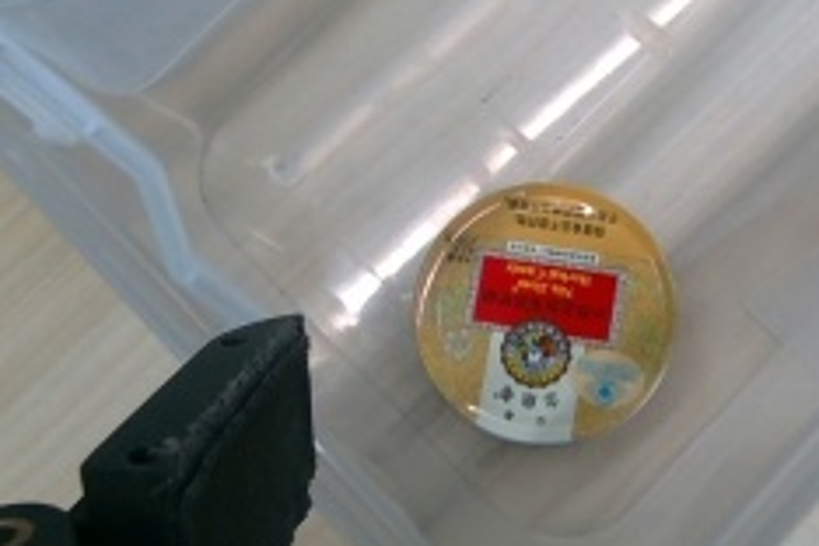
Compute the depth of the small round gold tin at (547, 313) in camera coordinates.
7.8in
Do you know how wide the small round gold tin at (547, 313) is?
2.7in
